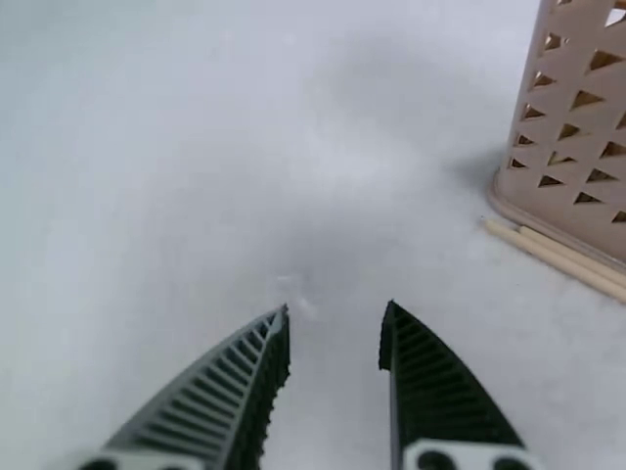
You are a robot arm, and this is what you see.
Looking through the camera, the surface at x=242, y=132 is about 0.284 m away.
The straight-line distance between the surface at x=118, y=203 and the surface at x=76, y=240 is 0.034 m.
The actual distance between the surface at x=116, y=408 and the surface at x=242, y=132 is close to 0.173 m.
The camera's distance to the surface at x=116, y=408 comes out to 0.222 m.
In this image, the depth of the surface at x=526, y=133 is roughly 0.183 m.
